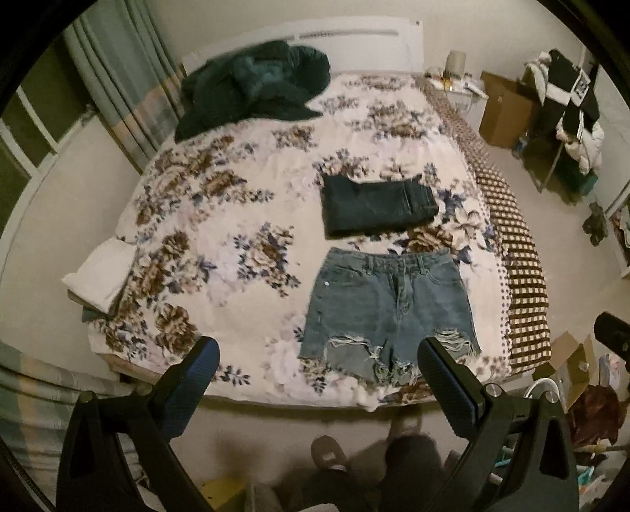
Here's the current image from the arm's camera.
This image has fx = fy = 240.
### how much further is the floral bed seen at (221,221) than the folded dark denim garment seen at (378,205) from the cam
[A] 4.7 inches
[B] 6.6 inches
[A]

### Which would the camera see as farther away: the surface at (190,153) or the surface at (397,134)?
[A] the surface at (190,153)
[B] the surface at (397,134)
[A]

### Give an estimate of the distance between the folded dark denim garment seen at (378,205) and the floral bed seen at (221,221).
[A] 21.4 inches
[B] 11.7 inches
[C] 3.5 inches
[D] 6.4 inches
[A]

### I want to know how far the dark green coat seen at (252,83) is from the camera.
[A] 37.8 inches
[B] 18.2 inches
[A]

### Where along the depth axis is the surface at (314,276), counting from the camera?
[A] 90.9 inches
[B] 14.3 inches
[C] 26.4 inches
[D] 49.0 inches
[C]

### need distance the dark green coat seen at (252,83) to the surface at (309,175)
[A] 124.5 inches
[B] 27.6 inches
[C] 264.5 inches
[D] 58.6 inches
[B]

